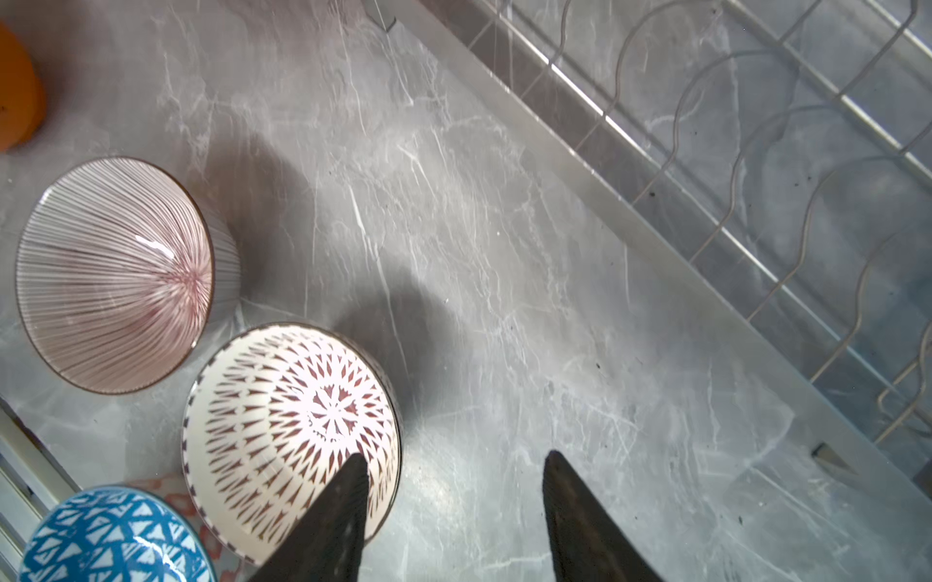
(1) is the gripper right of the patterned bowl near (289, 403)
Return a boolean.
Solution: true
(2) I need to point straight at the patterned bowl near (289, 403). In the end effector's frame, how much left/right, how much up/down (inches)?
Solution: 4.2 inches left, 2.7 inches down
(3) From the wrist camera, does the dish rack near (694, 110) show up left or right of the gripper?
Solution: right
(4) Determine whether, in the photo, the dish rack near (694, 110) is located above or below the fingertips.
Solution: above
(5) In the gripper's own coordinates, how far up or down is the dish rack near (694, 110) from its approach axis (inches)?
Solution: 3.4 inches up
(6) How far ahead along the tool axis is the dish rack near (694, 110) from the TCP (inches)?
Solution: approximately 6.6 inches
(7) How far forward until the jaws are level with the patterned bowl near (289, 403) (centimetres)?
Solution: approximately 9.1 centimetres
